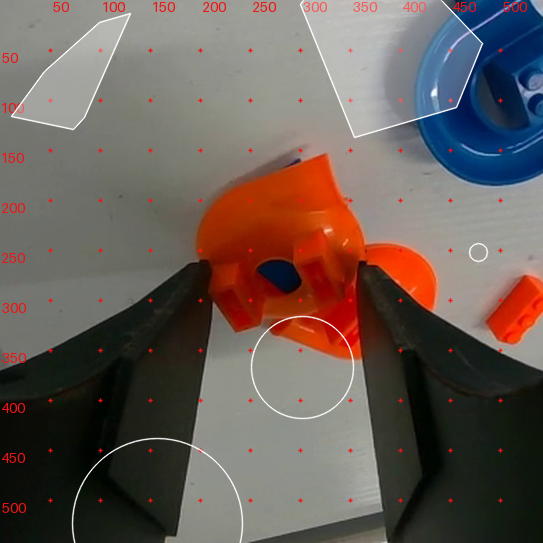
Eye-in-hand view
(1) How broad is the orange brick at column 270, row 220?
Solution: ~4.0 cm
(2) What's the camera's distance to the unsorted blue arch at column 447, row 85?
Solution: ~13.0 cm
